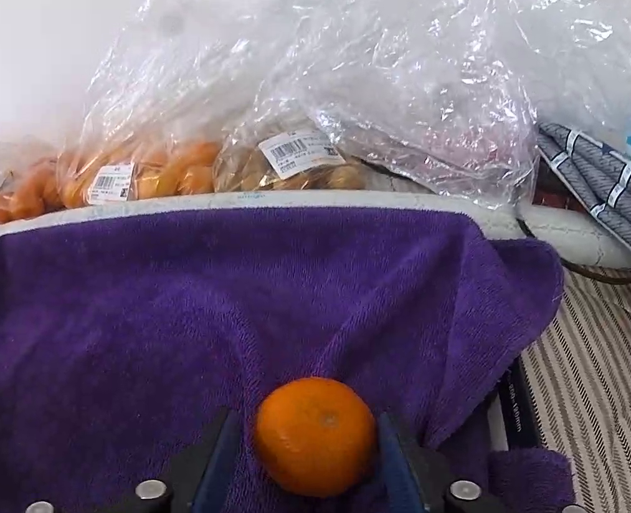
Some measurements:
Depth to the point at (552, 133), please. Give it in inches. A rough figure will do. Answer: Depth: 8 inches.
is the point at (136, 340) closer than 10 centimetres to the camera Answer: No
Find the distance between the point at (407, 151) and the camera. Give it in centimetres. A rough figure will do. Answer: Depth: 22 centimetres.
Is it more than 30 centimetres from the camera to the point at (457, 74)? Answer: No
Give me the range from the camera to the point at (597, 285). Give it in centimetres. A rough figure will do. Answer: I'd say 20 centimetres.
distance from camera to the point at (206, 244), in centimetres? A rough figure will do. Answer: Roughly 21 centimetres from the viewpoint.
